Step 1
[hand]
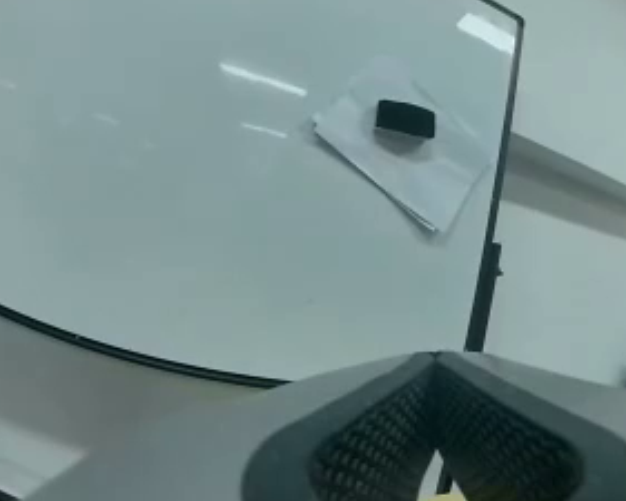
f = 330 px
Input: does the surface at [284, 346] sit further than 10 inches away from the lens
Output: Yep
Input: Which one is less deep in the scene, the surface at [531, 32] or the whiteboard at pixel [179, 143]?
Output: whiteboard at pixel [179, 143]
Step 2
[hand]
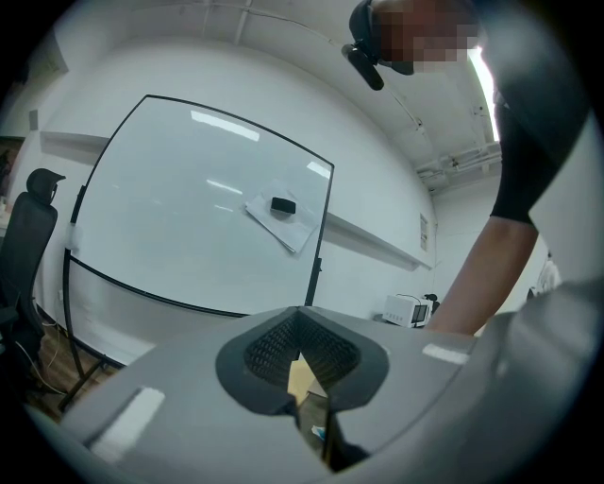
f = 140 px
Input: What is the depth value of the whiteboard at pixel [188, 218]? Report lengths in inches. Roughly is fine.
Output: 19
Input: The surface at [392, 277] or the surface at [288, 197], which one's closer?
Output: surface at [288, 197]
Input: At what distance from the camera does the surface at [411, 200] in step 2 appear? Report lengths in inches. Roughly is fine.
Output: 68
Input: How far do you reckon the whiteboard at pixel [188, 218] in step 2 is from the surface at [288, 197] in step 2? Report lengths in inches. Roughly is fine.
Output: 18
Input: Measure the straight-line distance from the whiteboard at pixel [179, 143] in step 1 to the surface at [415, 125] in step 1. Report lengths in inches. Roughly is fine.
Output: 16
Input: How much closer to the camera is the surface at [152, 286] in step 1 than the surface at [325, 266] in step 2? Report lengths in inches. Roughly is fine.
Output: 22
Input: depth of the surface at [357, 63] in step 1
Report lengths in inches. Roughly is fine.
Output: 23
